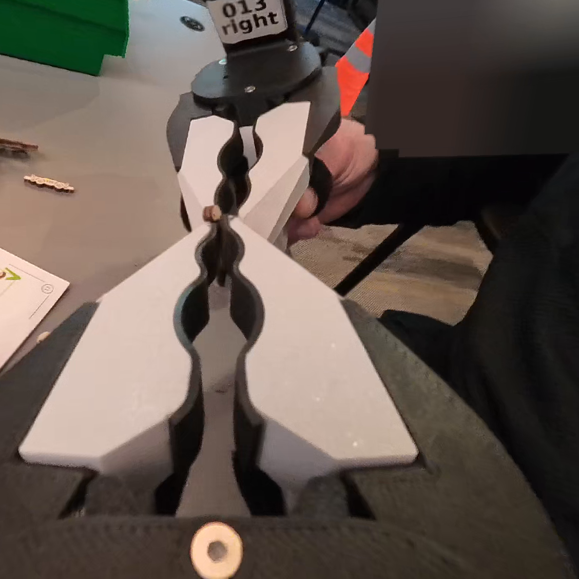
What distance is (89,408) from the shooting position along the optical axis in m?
0.07

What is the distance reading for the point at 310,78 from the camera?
0.690 ft

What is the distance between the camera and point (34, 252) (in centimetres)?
23.1

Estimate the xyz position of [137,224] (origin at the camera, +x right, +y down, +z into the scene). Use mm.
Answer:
(-114, -49, 286)

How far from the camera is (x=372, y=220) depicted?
0.36 m

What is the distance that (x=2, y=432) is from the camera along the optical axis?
0.06m

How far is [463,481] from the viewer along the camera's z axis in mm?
67

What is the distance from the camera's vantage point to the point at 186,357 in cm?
7.9

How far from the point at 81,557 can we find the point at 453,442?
0.06 m

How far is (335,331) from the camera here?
9.0 cm

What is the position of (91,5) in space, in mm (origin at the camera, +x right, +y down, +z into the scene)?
(-163, -234, 301)

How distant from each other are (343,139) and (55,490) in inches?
9.63

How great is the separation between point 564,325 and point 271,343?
21.4 cm

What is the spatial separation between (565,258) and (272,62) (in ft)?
0.66

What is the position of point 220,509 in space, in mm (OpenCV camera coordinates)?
(-38, 110, 213)

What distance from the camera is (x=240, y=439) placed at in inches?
3.11
